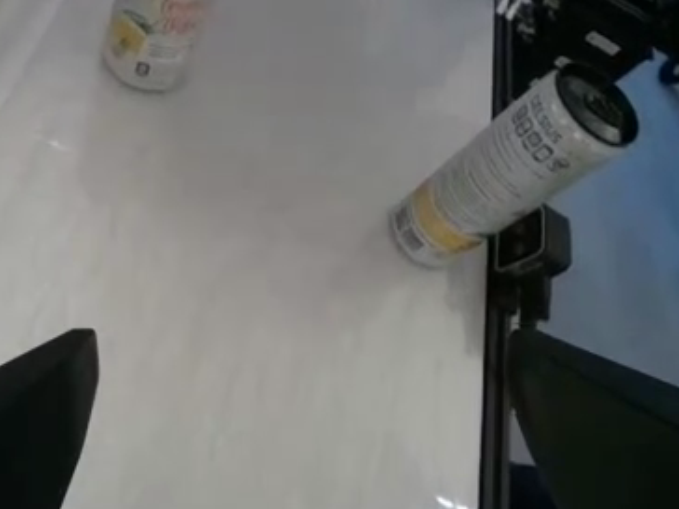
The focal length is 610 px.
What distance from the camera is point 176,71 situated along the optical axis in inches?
15.28

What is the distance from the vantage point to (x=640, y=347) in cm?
184.9

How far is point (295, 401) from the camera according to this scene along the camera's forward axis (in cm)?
35.4

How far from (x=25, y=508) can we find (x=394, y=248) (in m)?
0.379

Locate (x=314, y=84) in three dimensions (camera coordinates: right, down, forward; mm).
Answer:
(-21, -134, 478)

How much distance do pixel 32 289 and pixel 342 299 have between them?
7.58 inches

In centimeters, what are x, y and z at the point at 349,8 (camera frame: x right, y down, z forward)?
(0.8, -21.9, 54.3)

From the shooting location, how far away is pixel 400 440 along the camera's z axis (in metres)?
0.379

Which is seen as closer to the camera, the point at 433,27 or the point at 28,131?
the point at 28,131

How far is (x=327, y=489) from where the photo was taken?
1.121 feet

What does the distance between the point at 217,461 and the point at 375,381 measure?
11.7 cm

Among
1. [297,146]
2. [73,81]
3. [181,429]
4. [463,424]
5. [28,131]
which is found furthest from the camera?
[297,146]

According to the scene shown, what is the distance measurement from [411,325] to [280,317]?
9.7cm

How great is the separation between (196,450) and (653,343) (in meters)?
1.851

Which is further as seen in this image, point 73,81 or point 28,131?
point 73,81

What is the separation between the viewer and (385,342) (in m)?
0.404

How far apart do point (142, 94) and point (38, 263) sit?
14.4 centimetres

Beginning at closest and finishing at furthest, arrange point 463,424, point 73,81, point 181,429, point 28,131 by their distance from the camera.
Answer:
point 181,429, point 28,131, point 73,81, point 463,424

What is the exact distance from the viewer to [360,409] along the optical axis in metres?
0.374

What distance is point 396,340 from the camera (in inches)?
16.15

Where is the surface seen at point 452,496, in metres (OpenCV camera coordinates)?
(0.067, 0.147, 0.381)

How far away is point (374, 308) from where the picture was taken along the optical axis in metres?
0.412
